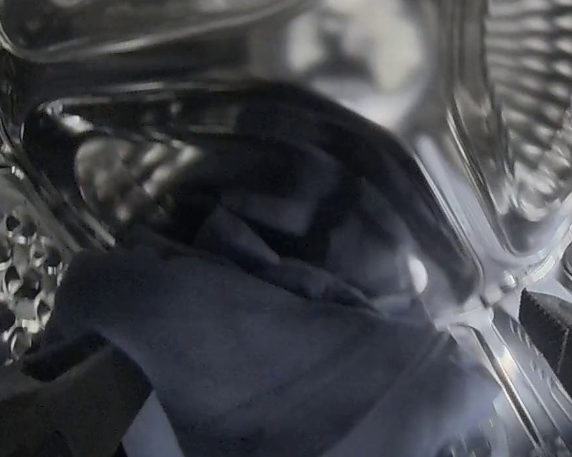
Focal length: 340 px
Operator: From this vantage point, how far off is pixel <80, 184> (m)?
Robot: Approx. 0.236 m.
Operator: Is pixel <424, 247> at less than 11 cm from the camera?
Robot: No.
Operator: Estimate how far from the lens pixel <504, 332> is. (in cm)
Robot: Approx. 24.2 cm.
